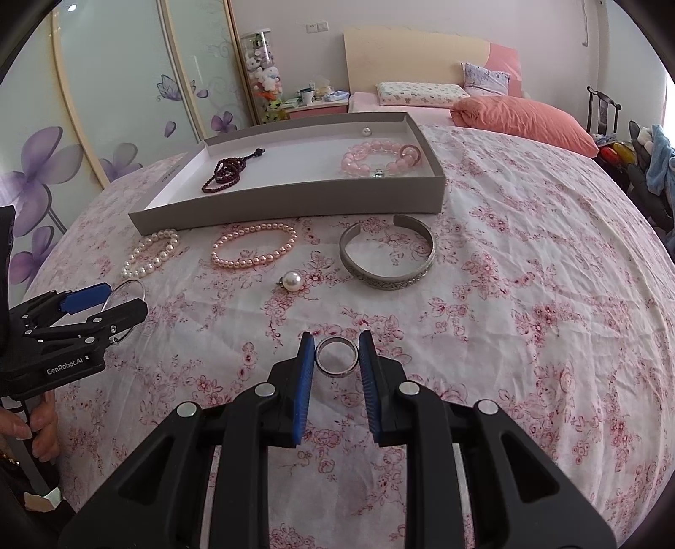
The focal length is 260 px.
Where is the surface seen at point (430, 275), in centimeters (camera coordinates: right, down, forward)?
(6.0, 0.1, 16.1)

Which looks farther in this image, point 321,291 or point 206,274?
point 206,274

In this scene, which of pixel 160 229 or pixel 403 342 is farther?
pixel 160 229

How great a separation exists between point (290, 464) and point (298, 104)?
82.44 inches

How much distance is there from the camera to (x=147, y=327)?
0.521ft

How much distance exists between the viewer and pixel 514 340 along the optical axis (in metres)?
0.12

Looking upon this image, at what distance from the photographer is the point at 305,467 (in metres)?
0.10

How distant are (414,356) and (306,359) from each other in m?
0.06

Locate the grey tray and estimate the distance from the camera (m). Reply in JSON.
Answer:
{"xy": [295, 203], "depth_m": 0.203}

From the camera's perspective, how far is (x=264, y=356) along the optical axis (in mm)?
138

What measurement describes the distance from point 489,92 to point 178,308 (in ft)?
7.38

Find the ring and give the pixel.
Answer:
[336,356]

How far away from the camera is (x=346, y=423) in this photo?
0.11m

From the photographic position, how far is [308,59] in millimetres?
1569

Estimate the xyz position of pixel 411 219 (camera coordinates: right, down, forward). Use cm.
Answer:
(5.6, -4.1, 18.7)

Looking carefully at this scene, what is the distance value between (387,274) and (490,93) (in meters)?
2.15

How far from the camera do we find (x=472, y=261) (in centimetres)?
16.2

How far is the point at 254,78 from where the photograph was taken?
5.121ft

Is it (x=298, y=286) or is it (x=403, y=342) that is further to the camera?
(x=298, y=286)
